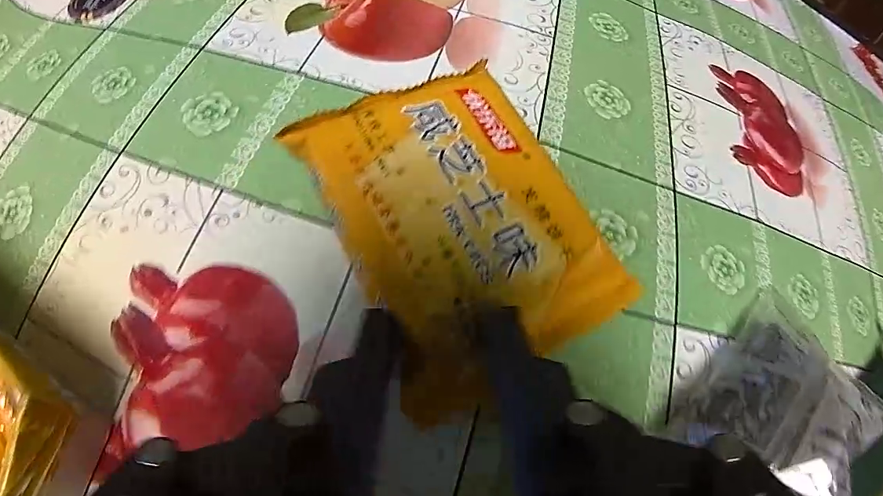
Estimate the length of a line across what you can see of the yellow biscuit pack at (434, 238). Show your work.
Actual size ≈ 7.1 cm
Edges: (358, 275), (563, 177)
Apparent size = √((563 - 358)² + (275 - 177)²) = 227 px
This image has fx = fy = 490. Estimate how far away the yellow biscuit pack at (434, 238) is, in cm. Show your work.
Distance = focal length · actual size / apparent size = 490 · 7.1 / 227 = 15.3 cm
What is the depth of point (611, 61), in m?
0.214
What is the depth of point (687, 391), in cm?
13.2
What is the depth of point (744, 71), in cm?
23.9
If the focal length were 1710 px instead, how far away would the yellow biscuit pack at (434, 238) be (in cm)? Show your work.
Distance = focal length · actual size / apparent size = 1710 · 7.1 / 227 = 53.5 cm
